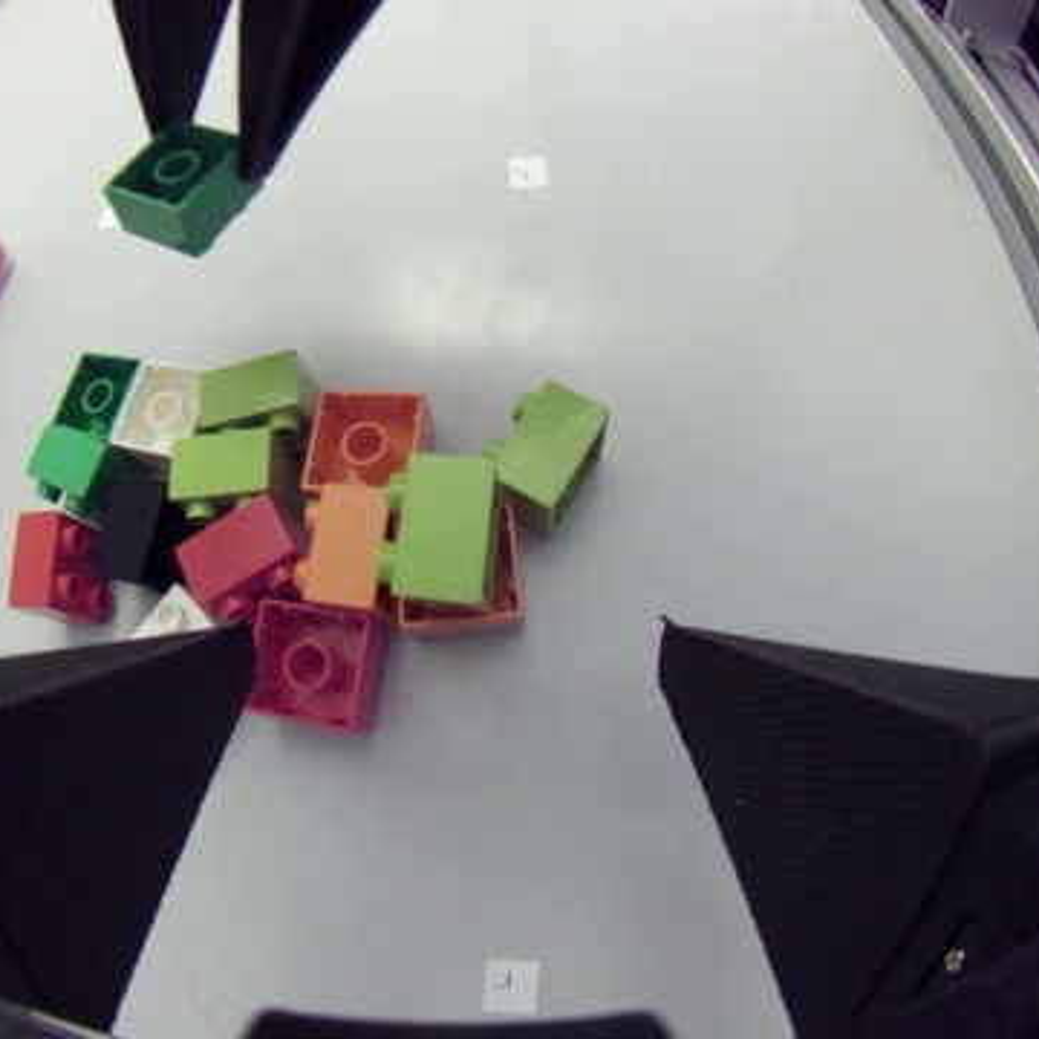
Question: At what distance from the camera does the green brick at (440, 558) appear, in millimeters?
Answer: 135 millimeters.

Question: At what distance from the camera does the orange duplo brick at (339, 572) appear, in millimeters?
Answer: 160 millimeters.

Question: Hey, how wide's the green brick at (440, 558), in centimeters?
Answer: 2.1 centimeters.

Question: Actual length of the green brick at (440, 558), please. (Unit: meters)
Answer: 0.031 meters.

